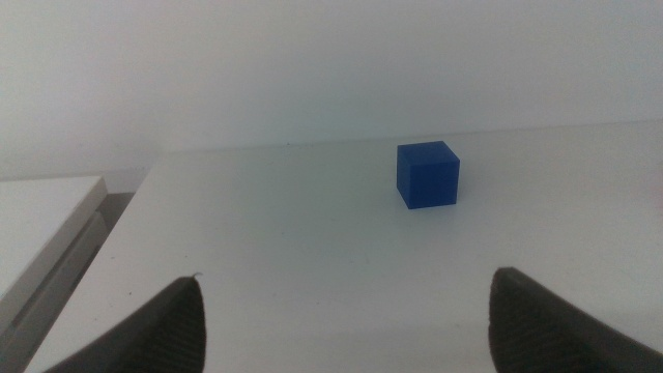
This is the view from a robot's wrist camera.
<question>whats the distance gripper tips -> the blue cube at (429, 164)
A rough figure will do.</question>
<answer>35 centimeters</answer>
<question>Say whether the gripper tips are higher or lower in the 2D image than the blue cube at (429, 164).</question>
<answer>lower</answer>
